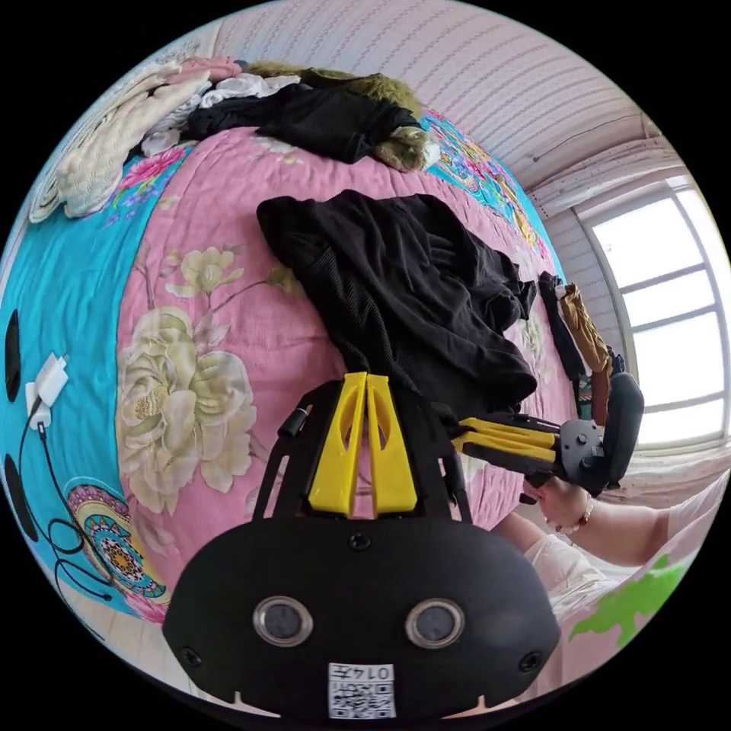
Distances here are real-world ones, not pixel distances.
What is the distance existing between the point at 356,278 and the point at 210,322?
0.510 feet

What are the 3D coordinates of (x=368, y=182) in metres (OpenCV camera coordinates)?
(0.004, -0.319, 0.276)

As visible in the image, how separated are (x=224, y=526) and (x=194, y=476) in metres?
0.05

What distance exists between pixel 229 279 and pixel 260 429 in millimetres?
150

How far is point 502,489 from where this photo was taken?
32.8 cm

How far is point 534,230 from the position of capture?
773 mm

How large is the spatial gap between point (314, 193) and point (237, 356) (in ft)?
0.78

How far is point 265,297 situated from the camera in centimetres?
19.2

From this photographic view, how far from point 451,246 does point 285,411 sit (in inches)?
13.66

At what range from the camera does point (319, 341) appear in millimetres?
213

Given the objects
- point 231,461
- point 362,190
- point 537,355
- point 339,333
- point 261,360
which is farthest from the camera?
point 537,355

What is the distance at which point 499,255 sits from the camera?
40.3 centimetres

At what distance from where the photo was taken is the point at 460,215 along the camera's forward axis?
1.276 ft

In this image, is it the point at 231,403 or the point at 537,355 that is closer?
the point at 231,403

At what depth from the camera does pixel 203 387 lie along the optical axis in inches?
6.28

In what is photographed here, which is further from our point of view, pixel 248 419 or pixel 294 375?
pixel 294 375

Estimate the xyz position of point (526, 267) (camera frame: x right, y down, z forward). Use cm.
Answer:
(52.1, -34.0, 53.2)

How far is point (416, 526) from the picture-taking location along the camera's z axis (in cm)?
4.8

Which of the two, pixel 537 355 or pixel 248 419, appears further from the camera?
pixel 537 355

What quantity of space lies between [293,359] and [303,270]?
0.298ft

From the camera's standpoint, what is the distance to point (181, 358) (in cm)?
15.3

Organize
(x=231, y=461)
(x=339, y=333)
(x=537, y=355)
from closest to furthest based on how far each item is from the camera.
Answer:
(x=231, y=461)
(x=339, y=333)
(x=537, y=355)

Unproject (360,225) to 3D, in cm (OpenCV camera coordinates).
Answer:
(-0.8, -18.4, 23.4)
